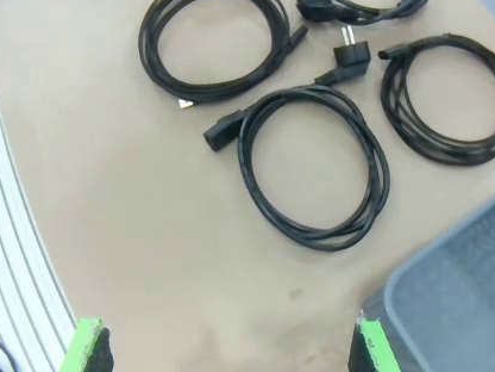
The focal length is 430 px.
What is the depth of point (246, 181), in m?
0.383
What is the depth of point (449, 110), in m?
0.444
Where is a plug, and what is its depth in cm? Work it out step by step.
Position in the image: (352, 56)
Opposite edges: (334, 55), (366, 71)
Span in pixels = √((366 - 334)² + (71 - 55)²) = 36 px
Actual span ≈ 3.7 cm
Depth = focal length · actual span / span in pixels = 430 · 3.7 / 36 = 44.2 cm
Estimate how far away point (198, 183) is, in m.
0.405
